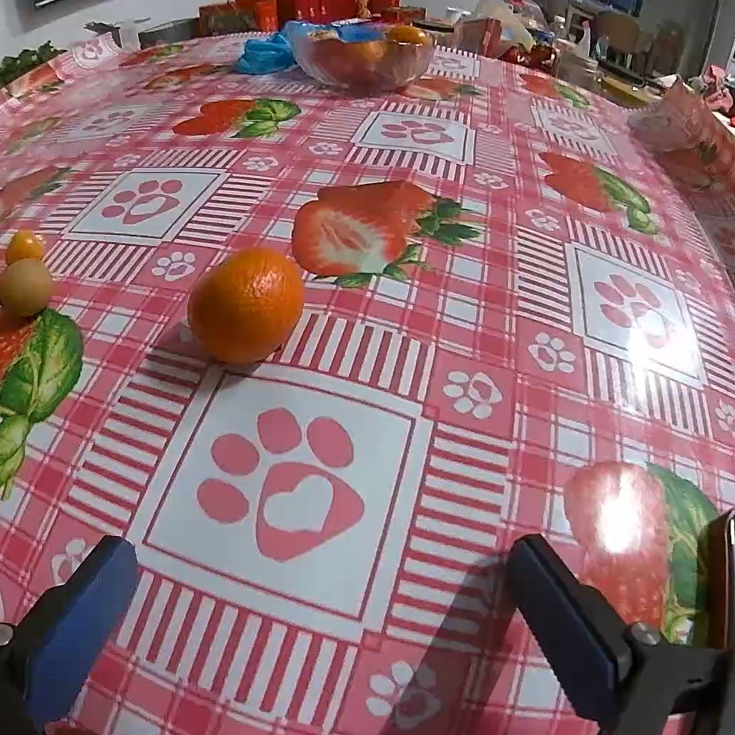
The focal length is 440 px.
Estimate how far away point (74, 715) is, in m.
0.088
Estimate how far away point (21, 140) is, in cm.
29.4
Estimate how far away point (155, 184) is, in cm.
21.3
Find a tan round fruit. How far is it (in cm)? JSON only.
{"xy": [27, 283], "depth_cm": 14.8}
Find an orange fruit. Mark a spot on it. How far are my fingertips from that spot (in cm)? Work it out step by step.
Where the fingertips would meet: pixel (323, 537), depth ~ 12.9 cm
Orange fruit: pixel (245, 306), depth ~ 12.1 cm
Ahead = object depth - fingertip depth = 12.1 - 12.9 = -0.8 cm
Right of the fingertips ~ -2.2 cm
Down from the fingertips ~ -6.8 cm
Straight-line distance = sqrt(ahead**2 + right**2 + down**2) = sqrt((-0.8)**2 + (-2.2)**2 + (-6.8)**2) = 7.2 cm
